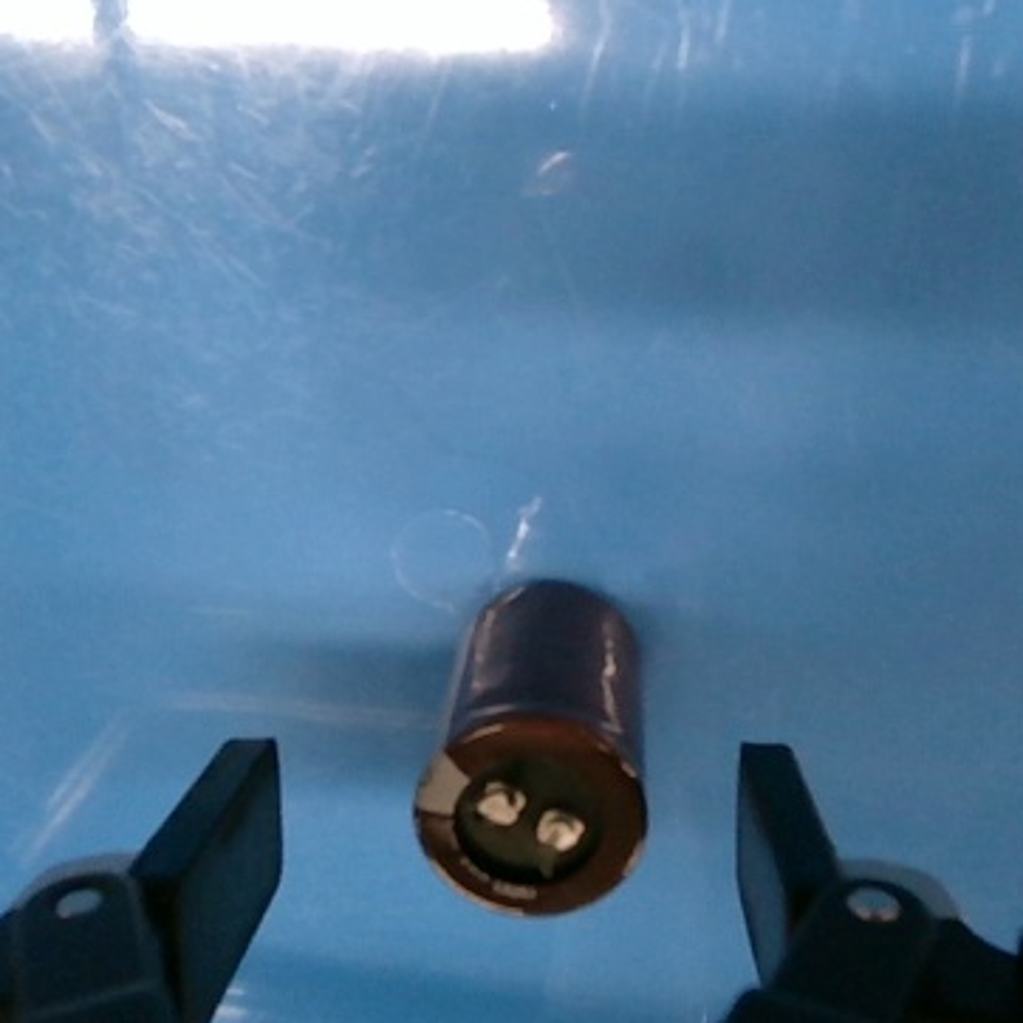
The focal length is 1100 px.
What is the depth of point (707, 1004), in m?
0.195
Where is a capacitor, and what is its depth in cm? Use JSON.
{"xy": [541, 736], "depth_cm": 13.5}
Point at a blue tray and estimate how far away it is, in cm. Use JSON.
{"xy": [931, 430], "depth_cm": 16.6}
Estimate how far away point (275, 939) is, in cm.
19.5
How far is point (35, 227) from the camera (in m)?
0.163
